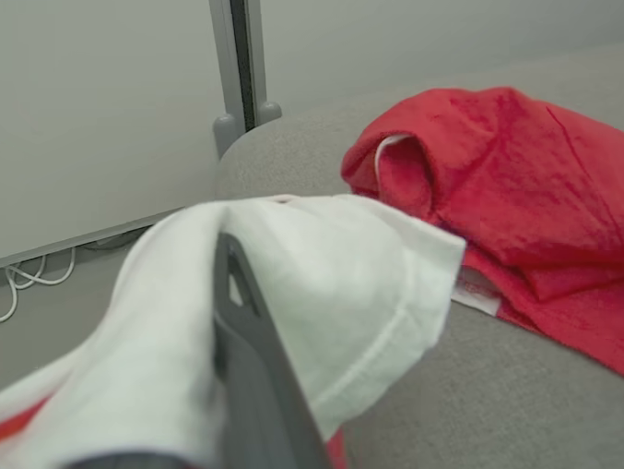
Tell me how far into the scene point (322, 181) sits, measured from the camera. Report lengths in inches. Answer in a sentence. Its depth is about 14.9 inches.
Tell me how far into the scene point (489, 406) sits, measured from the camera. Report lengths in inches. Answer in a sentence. Its depth is about 9.2 inches.
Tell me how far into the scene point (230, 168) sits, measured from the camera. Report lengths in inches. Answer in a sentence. Its depth is about 18.0 inches.
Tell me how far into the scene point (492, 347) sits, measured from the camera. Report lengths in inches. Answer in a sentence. Its depth is about 10.0 inches.
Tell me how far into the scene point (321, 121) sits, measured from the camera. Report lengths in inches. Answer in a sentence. Its depth is about 18.4 inches.
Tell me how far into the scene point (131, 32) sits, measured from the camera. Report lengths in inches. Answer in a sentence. Its depth is about 23.4 inches.
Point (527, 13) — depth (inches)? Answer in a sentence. I'd say 33.3 inches.
